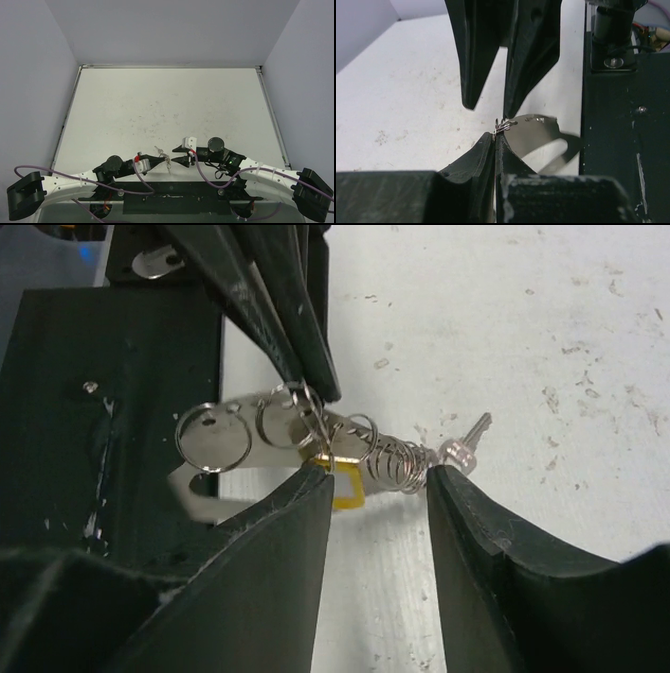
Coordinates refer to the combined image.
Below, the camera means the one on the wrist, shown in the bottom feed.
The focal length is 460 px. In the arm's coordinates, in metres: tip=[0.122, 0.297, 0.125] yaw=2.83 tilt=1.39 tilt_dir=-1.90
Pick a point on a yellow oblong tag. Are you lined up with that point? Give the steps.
Yellow oblong tag: pixel (344, 490)
Spot straight below the gripper: (360, 561)
Gap right in the picture ≈ -0.011 m
Gap up in the picture ≈ 0.001 m
Picture right, in the arm's axes = (cos(yaw), sin(yaw)) = (cos(2.83), sin(2.83)) = (-0.952, 0.307)
Picture up, in the arm's axes = (-sin(yaw), cos(yaw)) = (-0.307, -0.952)
Move = gap right * picture right + gap up * picture up = -0.011 * (-0.952, 0.307) + 0.001 * (-0.307, -0.952) = (0.010, -0.004) m
New position = tip + move = (0.122, 0.297) + (0.010, -0.004) = (0.132, 0.293) m
Length of the move = sqrt(0.010^2 + (-0.004)^2) = 0.011 m
Lined up (within 0.02 m)? 0.011 < 0.02, so yes
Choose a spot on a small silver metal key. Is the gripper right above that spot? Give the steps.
Small silver metal key: pixel (467, 445)
Spot straight below the gripper: (360, 561)
Gap right in the picture ≈ 0.067 m
Gap up in the picture ≈ 0.073 m
Picture right, in the arm's axes = (cos(yaw), sin(yaw)) = (cos(2.83), sin(2.83)) = (-0.952, 0.307)
Picture up, in the arm's axes = (-sin(yaw), cos(yaw)) = (-0.307, -0.952)
Move = gap right * picture right + gap up * picture up = 0.067 * (-0.952, 0.307) + 0.073 * (-0.307, -0.952) = (-0.086, -0.049) m
New position = tip + move = (0.122, 0.297) + (-0.086, -0.049) = (0.036, 0.248) m
Length of the move = sqrt((-0.086)^2 + (-0.049)^2) = 0.099 m
Lined up (within 0.02 m)? 0.099 >= 0.02, so no
